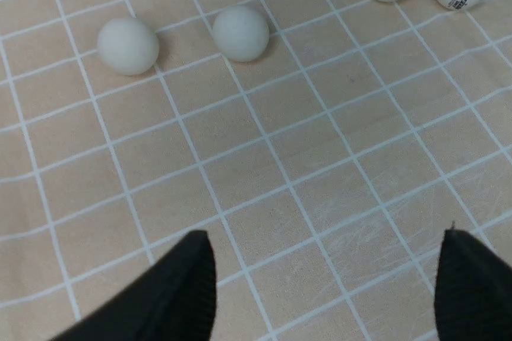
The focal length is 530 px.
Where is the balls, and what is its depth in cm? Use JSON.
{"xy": [239, 32], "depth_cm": 36.4}
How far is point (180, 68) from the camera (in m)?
0.385
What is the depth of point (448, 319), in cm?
10.9
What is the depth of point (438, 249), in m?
0.331
